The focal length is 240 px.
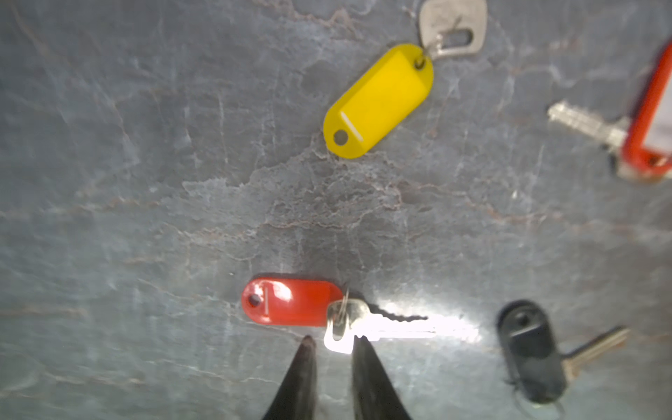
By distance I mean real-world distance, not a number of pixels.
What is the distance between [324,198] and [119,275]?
110mm

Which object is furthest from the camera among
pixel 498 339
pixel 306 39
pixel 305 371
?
pixel 498 339

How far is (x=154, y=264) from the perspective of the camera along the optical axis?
4.53 inches

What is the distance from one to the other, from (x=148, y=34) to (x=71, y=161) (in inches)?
2.57

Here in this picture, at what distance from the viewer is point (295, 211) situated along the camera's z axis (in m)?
0.106

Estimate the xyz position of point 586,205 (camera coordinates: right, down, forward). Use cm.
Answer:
(10.7, -0.3, 9.9)

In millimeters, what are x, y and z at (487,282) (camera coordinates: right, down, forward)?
(71, 30, 108)

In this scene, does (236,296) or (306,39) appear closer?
(306,39)

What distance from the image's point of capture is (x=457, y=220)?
103 mm

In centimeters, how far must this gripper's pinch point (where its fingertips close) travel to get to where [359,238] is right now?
4.3

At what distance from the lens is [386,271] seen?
0.109 m

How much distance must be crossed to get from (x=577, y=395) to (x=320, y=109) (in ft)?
0.591

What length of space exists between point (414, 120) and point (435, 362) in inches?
4.29

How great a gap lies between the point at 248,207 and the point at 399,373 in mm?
107

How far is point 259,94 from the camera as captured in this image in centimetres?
9.8

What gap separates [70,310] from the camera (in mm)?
123

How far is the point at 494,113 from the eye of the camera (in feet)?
0.310

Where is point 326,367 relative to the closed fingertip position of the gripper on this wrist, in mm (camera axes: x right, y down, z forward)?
(-4, 24, 26)

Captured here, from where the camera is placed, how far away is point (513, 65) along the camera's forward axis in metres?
0.091

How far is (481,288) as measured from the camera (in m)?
0.109

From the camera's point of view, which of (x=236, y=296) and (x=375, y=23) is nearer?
(x=375, y=23)

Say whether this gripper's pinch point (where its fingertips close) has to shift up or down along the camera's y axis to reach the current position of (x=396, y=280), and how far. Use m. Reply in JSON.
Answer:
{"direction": "up", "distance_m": 0.021}

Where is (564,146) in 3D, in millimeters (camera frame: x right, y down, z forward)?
(94, -25, 96)

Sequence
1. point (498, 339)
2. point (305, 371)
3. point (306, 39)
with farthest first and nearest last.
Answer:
point (498, 339) → point (306, 39) → point (305, 371)

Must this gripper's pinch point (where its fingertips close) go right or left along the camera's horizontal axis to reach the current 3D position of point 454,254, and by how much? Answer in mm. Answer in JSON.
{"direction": "right", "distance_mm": 55}

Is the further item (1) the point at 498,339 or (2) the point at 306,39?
(1) the point at 498,339

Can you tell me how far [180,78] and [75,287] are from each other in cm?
11.4
